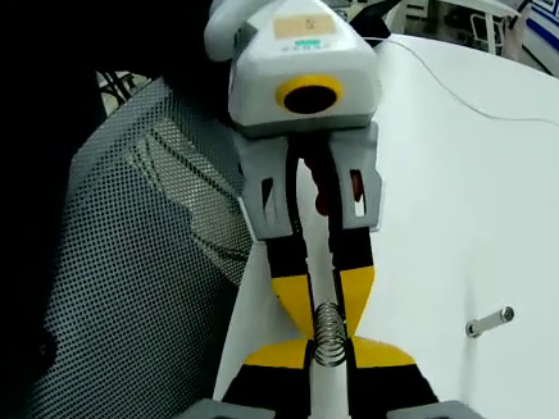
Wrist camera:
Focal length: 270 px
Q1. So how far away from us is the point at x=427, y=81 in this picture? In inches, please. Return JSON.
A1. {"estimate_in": 15.1}

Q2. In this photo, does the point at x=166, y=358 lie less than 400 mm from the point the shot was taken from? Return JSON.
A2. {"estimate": true}

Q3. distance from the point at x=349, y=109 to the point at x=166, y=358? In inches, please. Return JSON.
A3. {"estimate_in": 9.4}

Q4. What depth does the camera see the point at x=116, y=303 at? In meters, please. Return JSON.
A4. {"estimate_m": 0.178}

